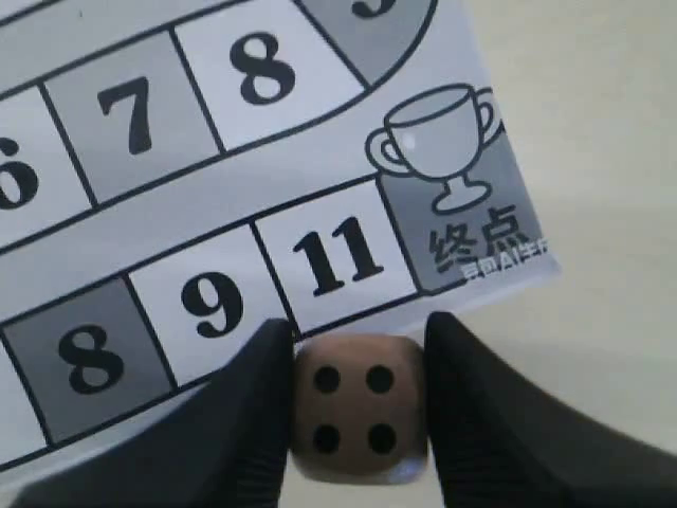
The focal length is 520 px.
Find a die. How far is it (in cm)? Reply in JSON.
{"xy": [361, 434], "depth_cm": 10.7}
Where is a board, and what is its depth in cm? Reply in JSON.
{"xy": [222, 166], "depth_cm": 17.8}
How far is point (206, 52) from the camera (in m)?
0.174
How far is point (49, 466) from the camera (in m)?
0.184
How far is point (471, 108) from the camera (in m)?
0.181
